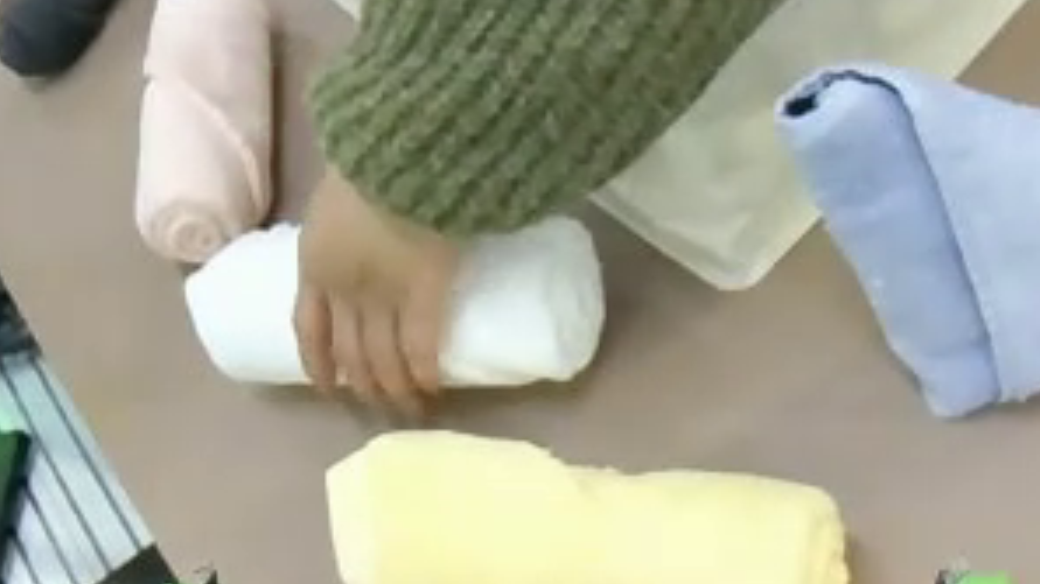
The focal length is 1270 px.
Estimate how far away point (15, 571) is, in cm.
92.0
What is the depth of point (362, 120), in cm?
50.5
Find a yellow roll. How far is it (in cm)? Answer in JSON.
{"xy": [460, 533], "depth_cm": 54.1}
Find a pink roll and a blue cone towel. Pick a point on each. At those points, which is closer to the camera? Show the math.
Pink roll: pixel (211, 92), depth ≈ 77.6 cm
Blue cone towel: pixel (1013, 236), depth ≈ 48.2 cm
Depths: 48.2 < 77.6
Answer: blue cone towel
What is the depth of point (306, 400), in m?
0.708
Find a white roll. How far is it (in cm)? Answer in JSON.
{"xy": [530, 288], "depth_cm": 59.5}
